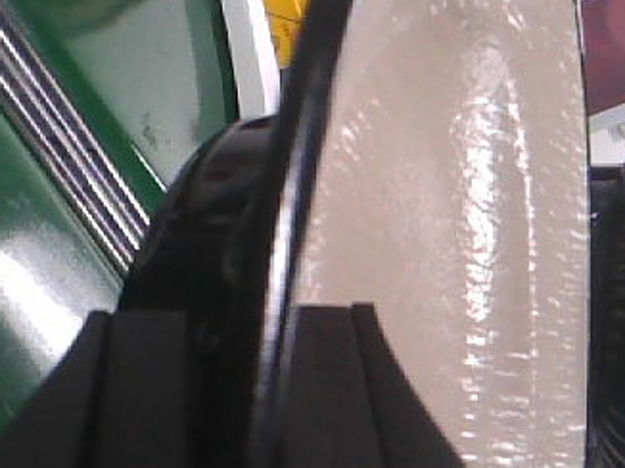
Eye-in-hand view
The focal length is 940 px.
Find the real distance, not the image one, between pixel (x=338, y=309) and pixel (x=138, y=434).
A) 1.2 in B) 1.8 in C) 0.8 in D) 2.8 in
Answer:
A
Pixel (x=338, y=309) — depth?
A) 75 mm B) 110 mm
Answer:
B
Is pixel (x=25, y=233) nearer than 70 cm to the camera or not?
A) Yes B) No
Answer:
A
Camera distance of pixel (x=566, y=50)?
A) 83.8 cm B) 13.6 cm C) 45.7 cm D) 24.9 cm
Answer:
D
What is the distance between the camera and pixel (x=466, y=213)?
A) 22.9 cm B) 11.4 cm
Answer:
A
